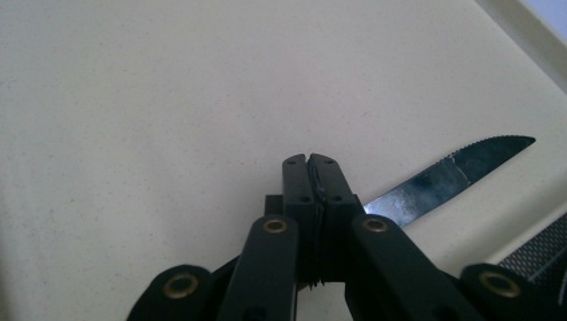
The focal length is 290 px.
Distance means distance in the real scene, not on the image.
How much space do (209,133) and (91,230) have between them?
2.12 inches

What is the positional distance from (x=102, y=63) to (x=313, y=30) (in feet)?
0.327

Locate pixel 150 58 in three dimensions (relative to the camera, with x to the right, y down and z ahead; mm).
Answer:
(-60, -46, 130)

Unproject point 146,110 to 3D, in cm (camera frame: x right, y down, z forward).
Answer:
(-5.6, -2.1, 11.9)

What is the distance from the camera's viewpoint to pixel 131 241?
0.099 m

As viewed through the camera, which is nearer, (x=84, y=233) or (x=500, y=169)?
(x=84, y=233)

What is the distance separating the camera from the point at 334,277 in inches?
2.99

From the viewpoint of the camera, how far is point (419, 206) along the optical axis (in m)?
0.113

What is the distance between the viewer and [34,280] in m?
0.092

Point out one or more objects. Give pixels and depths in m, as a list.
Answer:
- knife blade [441, 181]: 0.119 m
- tray [134, 100]: 0.120 m

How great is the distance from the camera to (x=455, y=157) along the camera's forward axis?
0.125 m

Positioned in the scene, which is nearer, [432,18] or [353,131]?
[353,131]

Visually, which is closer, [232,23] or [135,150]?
[135,150]

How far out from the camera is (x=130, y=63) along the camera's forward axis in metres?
0.128

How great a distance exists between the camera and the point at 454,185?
4.68 inches

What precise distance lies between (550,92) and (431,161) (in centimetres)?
8.7

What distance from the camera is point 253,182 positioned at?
112mm
